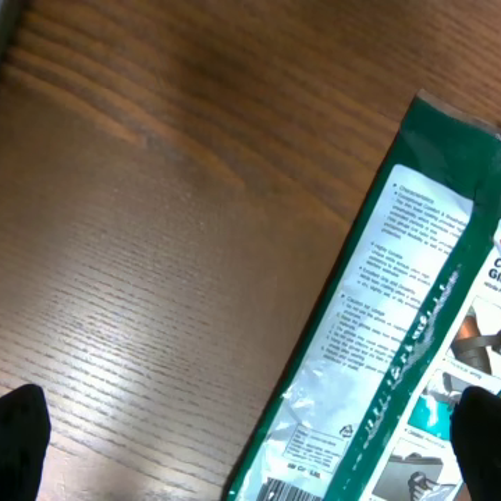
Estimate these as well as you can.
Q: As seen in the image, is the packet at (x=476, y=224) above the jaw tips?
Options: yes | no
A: yes
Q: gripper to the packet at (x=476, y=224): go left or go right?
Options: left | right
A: right
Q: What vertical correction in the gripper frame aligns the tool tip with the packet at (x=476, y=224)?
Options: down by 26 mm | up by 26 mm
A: down by 26 mm
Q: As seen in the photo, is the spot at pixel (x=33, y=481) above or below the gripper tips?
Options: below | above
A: below
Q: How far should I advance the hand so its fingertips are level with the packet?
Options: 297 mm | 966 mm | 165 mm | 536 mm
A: 165 mm
